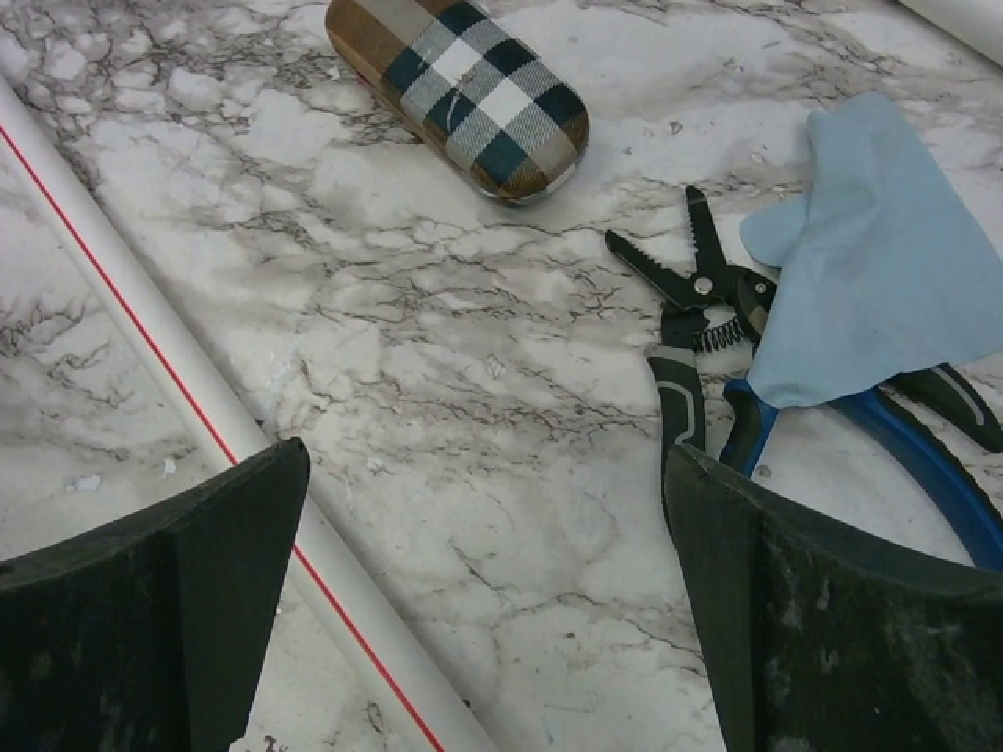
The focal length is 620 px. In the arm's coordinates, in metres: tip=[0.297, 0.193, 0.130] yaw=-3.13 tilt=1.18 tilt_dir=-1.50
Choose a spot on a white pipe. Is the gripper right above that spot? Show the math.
White pipe: at (412, 693)
Going straight down, the gripper lands at: (533, 509)
Offset right in the image ≈ -0.043 m
Offset up in the image ≈ -0.068 m
Image right, in the arm's axes = (cos(yaw), sin(yaw)) = (cos(-3.13), sin(-3.13)) = (-1.000, -0.012)
Image up, in the arm's axes = (-sin(yaw), cos(yaw)) = (0.012, -1.000)
Move = offset right × image right + offset up × image up = -0.043 × (-1.000, -0.012) + (-0.068) × (0.012, -1.000) = (0.042, 0.069) m
Target = tip + move = (0.297, 0.193) + (0.042, 0.069) = (0.339, 0.262) m
Distance to move = √(0.042² + 0.069²) = 0.081 m
Lined up (within 0.02 m)? 0.081 ≥ 0.02, so no
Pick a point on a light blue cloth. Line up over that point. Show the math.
Light blue cloth: at (889, 290)
Going straight down, the gripper lands at: (533, 509)
Offset right in the image ≈ 0.153 m
Offset up in the image ≈ 0.084 m
Image right, in the arm's axes = (cos(yaw), sin(yaw)) = (cos(-3.13), sin(-3.13)) = (-1.000, -0.012)
Image up, in the arm's axes = (-sin(yaw), cos(yaw)) = (0.012, -1.000)
Move = offset right × image right + offset up × image up = 0.153 × (-1.000, -0.012) + 0.084 × (0.012, -1.000) = (-0.152, -0.086) m
Target = tip + move = (0.297, 0.193) + (-0.152, -0.086) = (0.145, 0.107) m
Distance to move = √((-0.152)² + (-0.086)²) = 0.175 m
Lined up before the move (within 0.02 m)? 0.175 ≥ 0.02, so no
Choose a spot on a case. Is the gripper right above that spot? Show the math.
Case: at (467, 86)
Going straight down, the gripper lands at: (533, 509)
Offset right in the image ≈ -0.020 m
Offset up in the image ≈ 0.180 m
Image right, in the arm's axes = (cos(yaw), sin(yaw)) = (cos(-3.13), sin(-3.13)) = (-1.000, -0.012)
Image up, in the arm's axes = (-sin(yaw), cos(yaw)) = (0.012, -1.000)
Move = offset right × image right + offset up × image up = -0.020 × (-1.000, -0.012) + 0.180 × (0.012, -1.000) = (0.022, -0.180) m
Target = tip + move = (0.297, 0.193) + (0.022, -0.180) = (0.319, 0.013) m
Distance to move = √(0.022² + (-0.180)²) = 0.181 m
Lined up (within 0.02 m)? 0.181 ≥ 0.02, so no
